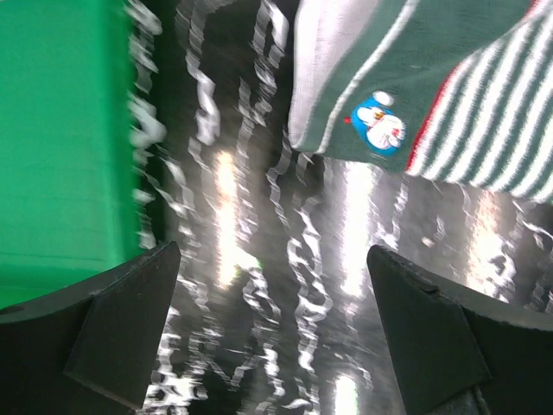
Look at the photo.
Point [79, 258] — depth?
Point [79, 258] has a depth from the camera of 30.2 centimetres.

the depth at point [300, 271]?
The z-distance from the camera to point [300, 271] is 29.5 centimetres.

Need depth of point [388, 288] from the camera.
Point [388, 288] is at a depth of 12.5 centimetres.

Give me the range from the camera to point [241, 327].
From the lens, point [241, 327] is about 31.1 centimetres away.

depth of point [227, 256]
Point [227, 256] sits 29.5 centimetres from the camera.

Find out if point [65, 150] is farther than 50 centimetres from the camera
No

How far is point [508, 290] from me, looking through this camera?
The photo places point [508, 290] at a depth of 28.8 centimetres.

